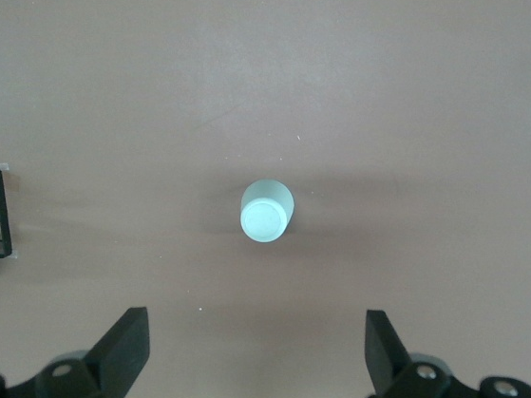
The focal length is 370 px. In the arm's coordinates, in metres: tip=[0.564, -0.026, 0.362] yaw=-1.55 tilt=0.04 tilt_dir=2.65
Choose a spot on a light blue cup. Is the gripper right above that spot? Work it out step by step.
Light blue cup: pixel (267, 201)
Going straight down, the gripper lands at: (279, 195)
Error right in the image: about -0.014 m
Error up in the image: about -0.003 m
Image right, in the arm's axes = (cos(yaw), sin(yaw)) = (cos(-1.55), sin(-1.55)) = (0.021, -1.000)
Image up, in the arm's axes = (-sin(yaw), cos(yaw)) = (1.000, 0.021)
Move = error right * image right + error up * image up = -0.014 * (0.021, -1.000) + (-0.003) * (1.000, 0.021) = (-0.003, 0.014) m
Goal = tip + move = (0.564, -0.026) + (-0.003, 0.014) = (0.561, -0.012) m
Length of the move = sqrt((-0.003)^2 + 0.014^2) = 0.014 m
Lined up (within 0.02 m)? 0.014 < 0.02, so yes
